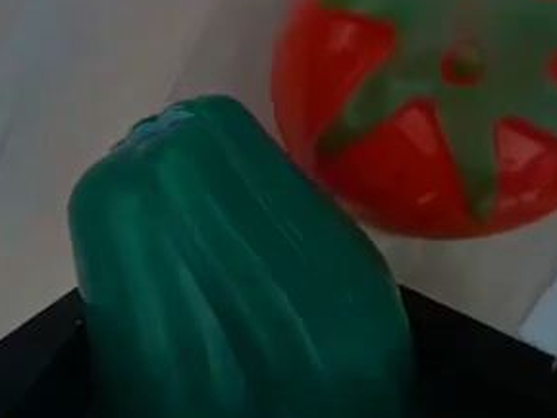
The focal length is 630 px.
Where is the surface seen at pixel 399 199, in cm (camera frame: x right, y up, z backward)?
(1.8, 0.1, -9.7)

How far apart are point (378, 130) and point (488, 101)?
1.5 centimetres

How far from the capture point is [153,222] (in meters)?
0.069

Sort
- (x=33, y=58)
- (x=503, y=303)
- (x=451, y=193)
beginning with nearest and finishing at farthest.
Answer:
(x=451, y=193), (x=33, y=58), (x=503, y=303)

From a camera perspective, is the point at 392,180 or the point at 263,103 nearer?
the point at 392,180

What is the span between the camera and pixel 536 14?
3.48 inches

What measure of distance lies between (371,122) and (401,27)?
13 mm

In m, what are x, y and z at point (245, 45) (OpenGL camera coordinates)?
(-0.007, 0.034, -0.130)

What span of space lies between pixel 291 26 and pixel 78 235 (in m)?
0.049

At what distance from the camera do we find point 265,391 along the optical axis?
0.226 feet

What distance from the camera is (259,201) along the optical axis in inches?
2.84

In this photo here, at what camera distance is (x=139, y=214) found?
2.74 inches

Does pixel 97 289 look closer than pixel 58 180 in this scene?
Yes

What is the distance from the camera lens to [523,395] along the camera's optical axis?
0.234 ft

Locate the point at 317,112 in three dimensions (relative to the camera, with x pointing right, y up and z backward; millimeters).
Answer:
(5, 14, -96)

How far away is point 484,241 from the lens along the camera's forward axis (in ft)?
0.490

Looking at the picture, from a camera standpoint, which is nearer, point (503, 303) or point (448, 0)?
point (448, 0)

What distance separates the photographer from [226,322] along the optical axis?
0.069 m

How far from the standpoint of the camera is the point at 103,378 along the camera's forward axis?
0.075 meters

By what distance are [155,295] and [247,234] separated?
1.2cm

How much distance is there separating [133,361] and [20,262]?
76 mm

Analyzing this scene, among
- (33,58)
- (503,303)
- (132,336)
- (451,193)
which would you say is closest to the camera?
(132,336)
